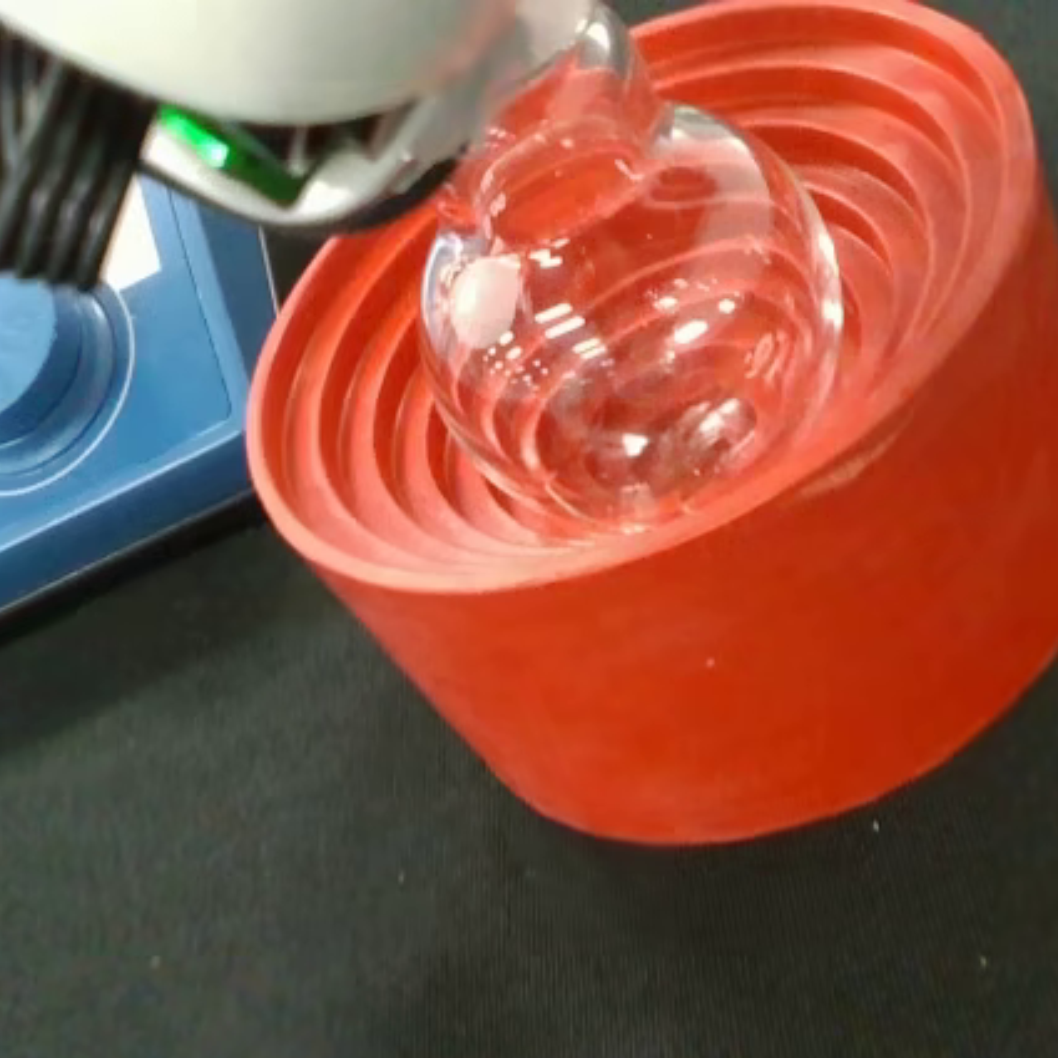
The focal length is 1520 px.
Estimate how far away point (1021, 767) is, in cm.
16.7
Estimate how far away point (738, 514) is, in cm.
13.9
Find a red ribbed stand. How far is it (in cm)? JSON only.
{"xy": [740, 670], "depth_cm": 15.3}
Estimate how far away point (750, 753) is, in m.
0.163
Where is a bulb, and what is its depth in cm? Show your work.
Position in the image: (633, 285)
Edges: (469, 452), (768, 152)
Size in pixels = √((768 − 469)² + (452 − 152)²) = 424 px
True size ≈ 4.7 cm
Distance from the camera = focal length × true size / size in pixels = 1520 × 4.7 / 424 = 16.8 cm
